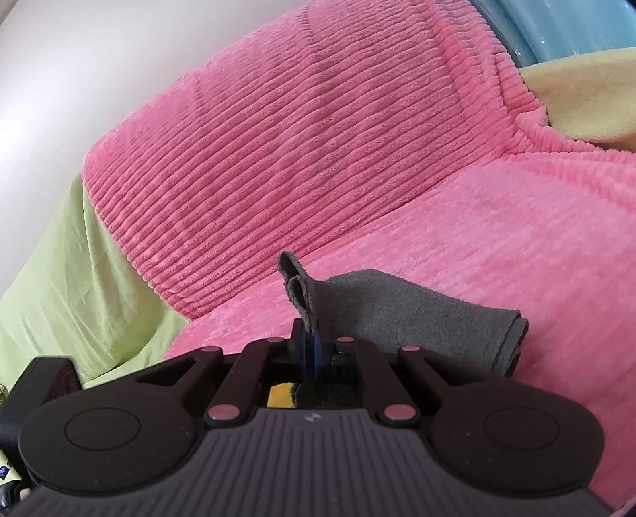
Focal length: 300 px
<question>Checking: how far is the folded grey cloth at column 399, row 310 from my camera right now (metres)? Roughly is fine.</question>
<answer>0.14 metres</answer>
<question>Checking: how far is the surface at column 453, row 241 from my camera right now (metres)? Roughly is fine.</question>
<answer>0.31 metres</answer>
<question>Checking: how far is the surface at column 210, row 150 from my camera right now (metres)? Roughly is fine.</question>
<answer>0.42 metres</answer>
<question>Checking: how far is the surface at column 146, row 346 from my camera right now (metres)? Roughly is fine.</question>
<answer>0.58 metres</answer>
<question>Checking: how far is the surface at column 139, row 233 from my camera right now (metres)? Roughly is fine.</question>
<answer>0.46 metres</answer>
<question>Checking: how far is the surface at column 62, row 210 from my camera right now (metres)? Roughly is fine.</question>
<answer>0.47 metres</answer>
